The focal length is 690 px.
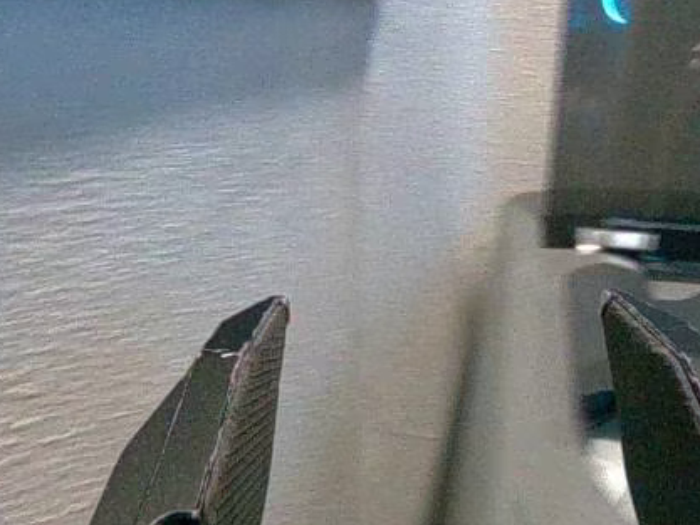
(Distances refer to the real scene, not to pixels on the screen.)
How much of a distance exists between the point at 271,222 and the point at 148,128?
146mm

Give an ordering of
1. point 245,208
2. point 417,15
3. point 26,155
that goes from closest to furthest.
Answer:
point 26,155
point 245,208
point 417,15

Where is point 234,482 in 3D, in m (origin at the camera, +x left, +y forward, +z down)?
(0.013, 0.081, 0.025)

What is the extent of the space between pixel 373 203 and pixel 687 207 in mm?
274

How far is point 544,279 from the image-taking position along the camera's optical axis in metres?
0.40

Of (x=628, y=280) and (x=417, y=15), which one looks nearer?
(x=628, y=280)

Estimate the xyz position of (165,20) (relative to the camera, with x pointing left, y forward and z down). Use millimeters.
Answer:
(72, 262, -94)

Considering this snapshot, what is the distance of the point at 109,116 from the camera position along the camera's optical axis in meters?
0.23

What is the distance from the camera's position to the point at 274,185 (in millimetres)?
399

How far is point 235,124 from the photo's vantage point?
34.0 cm

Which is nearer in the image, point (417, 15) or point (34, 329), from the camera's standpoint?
point (34, 329)

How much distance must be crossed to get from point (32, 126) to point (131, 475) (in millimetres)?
156

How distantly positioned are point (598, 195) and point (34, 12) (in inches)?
13.60

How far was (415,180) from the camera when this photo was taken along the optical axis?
618 mm

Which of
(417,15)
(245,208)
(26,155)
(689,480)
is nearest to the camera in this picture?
(689,480)

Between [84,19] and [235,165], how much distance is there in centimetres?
13.6

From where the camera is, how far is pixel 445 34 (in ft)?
1.89

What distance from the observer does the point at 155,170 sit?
26.8 centimetres

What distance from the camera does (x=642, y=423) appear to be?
93 mm

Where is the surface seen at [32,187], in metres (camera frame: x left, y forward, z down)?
(0.095, 0.204, -0.023)

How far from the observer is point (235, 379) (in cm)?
8.7

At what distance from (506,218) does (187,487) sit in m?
0.40
